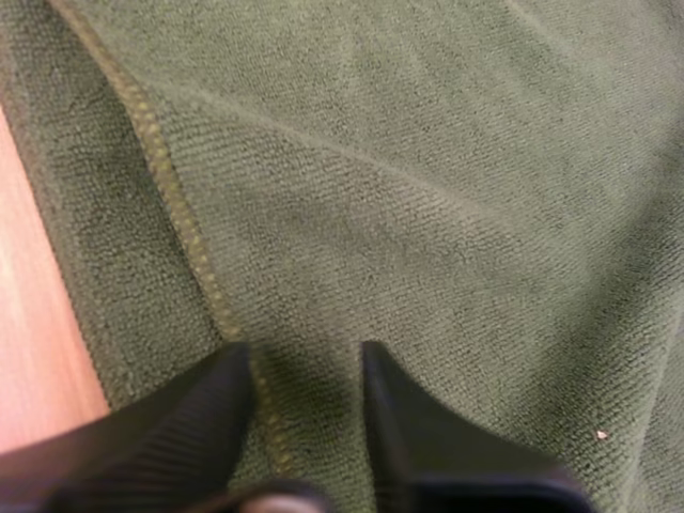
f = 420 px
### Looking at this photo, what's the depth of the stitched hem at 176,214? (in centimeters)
12.0 centimeters

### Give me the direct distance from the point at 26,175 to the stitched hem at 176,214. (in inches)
1.6 inches

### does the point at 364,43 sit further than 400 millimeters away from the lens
No

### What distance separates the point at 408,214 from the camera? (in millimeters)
156 millimeters

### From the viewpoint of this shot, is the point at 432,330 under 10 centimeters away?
No

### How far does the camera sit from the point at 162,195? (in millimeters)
121 millimeters

